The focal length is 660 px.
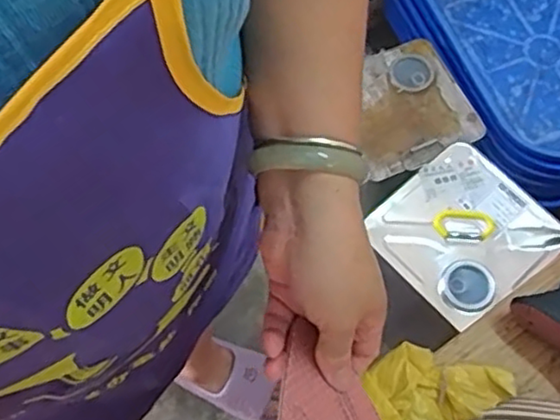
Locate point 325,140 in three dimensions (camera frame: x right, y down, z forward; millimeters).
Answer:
(25, -38, 360)

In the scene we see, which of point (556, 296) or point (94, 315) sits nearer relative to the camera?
point (94, 315)

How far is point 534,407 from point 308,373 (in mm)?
182

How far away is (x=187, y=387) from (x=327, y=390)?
838 mm

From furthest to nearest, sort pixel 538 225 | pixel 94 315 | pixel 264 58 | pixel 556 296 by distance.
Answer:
pixel 538 225, pixel 556 296, pixel 264 58, pixel 94 315

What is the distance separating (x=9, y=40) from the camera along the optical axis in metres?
0.182

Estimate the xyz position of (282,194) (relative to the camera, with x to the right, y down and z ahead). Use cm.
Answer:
(0.2, -0.8, 37.1)

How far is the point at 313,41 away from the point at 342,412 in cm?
22.5

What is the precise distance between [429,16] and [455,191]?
0.401 meters

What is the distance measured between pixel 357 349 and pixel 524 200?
653 mm

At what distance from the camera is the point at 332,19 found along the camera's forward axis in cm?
35.3

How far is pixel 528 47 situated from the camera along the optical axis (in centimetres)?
134.9

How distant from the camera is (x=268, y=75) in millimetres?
362

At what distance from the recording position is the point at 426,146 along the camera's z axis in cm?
107.6

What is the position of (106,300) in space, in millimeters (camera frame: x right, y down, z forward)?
(-76, 40, 301)

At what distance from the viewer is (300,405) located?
39.6 cm

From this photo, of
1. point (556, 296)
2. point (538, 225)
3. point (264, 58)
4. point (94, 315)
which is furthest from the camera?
point (538, 225)

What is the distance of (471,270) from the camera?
93.6 centimetres

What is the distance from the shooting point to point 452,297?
92.6 centimetres

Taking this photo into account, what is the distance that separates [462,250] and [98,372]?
65.5 centimetres

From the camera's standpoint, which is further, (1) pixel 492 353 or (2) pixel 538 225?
(2) pixel 538 225

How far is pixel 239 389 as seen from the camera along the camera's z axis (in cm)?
116.4

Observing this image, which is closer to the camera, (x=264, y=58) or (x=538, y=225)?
(x=264, y=58)
